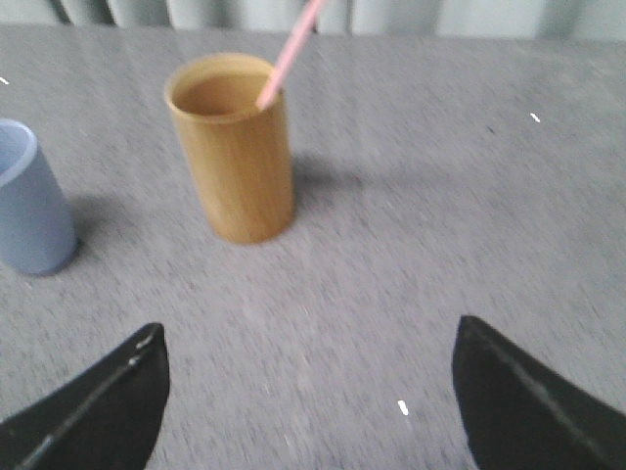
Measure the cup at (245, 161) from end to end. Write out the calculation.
True span ≈ 14.7 cm
Edge pixels: (210, 56), (271, 236)
Apparent span = √((271 − 210)² + (236 − 56)²) = 190 px
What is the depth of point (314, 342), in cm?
34.9
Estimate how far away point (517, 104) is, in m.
0.54
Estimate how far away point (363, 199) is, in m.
0.45
